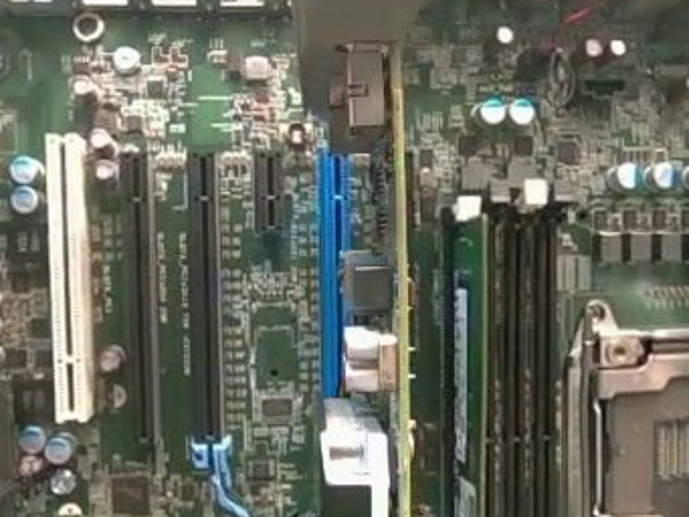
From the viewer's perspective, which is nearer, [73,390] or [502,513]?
[73,390]

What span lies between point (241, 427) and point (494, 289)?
93 millimetres

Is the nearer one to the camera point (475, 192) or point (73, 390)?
point (73, 390)

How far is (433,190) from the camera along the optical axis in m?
0.260

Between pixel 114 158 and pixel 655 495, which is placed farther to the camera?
pixel 655 495

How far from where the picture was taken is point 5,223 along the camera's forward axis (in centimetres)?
24.4

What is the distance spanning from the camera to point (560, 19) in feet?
0.859

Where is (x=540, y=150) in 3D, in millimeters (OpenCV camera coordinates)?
(64, -35, 265)

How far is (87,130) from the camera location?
0.247m

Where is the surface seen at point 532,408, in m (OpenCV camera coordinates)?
(0.062, 0.050, 0.263)

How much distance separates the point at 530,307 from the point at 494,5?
0.322 ft

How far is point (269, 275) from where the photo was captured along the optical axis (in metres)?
0.255

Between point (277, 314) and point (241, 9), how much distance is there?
9.5cm

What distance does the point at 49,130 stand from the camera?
0.246m

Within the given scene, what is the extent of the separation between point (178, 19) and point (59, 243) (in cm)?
7.9

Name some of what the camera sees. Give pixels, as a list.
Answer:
- gpu (395,423)

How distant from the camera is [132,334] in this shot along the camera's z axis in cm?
24.7

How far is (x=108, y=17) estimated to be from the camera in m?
0.249
